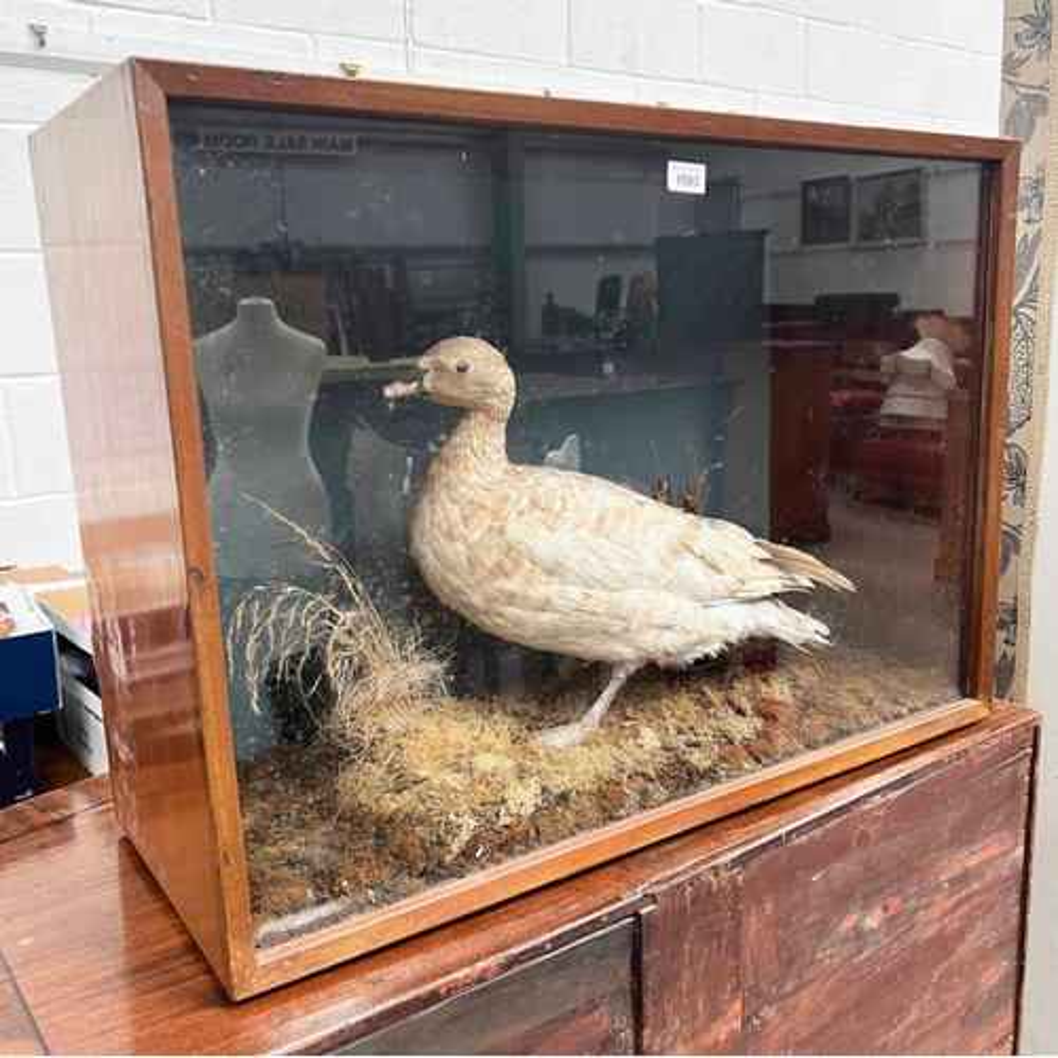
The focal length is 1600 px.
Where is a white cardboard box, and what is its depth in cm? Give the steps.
Position in the image: (83, 724)
Endpoints: (68, 673), (98, 773)
Apparent size = sqrt((98 - 68)**2 + (773 - 673)**2) = 104 px
Actual size ~ 11.7 cm
Distance = focal length * actual size / apparent size = 1600 * 11.7 / 104 = 180.0 cm
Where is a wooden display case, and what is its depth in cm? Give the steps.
Position in the image: (176, 527)
Endpoints: (83, 519), (997, 358)
Apparent size = sqrt((997 - 83)**2 + (519 - 358)**2) = 928 px
Actual size ~ 75.6 cm
Distance = focal length * actual size / apparent size = 1600 * 75.6 / 928 = 130.3 cm
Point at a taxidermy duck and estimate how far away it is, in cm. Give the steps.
Position in the image: (585, 551)
Endpoints: (386, 394), (826, 644)
Apparent size = sqrt((826 - 386)**2 + (644 - 394)**2) = 506 px
Actual size ~ 47.5 cm
Distance = focal length * actual size / apparent size = 1600 * 47.5 / 506 = 150.2 cm
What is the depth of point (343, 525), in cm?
143.1
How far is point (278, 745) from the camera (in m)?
1.389
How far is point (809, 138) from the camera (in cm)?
147.9
